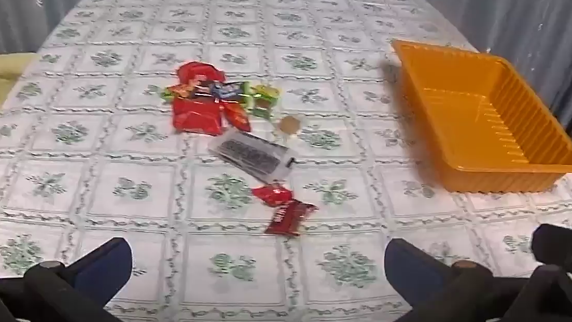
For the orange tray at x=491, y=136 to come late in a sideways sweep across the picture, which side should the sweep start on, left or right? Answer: left
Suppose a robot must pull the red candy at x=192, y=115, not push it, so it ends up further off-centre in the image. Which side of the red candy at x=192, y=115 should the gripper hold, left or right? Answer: left
